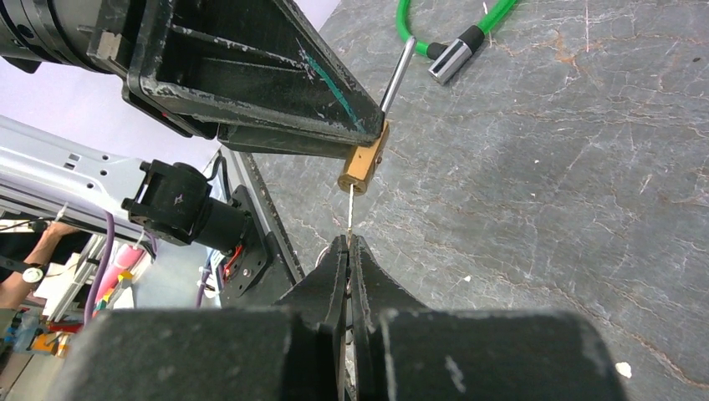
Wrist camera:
- If you stretched a string from pixel <655, 276> straight to pixel <221, 242>, how long would it be?
[1] 210 millimetres
[2] 438 millimetres
[3] 101 millimetres
- 2
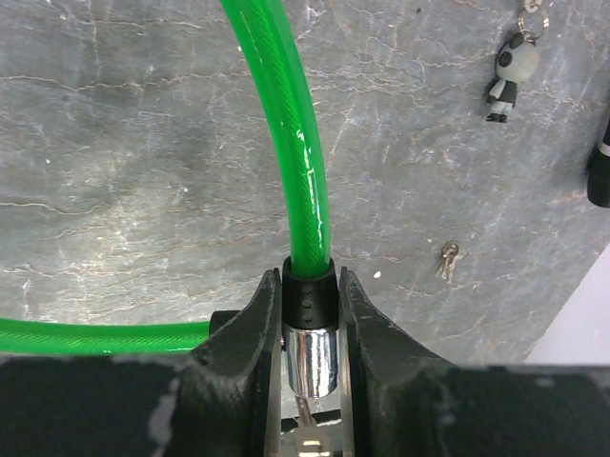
- If you stretched a string from pixel <497, 312> straight to pixel <121, 181>, how long would it be?
[1] 48 millimetres
[2] 101 millimetres
[3] 215 millimetres
[4] 454 millimetres
- 4
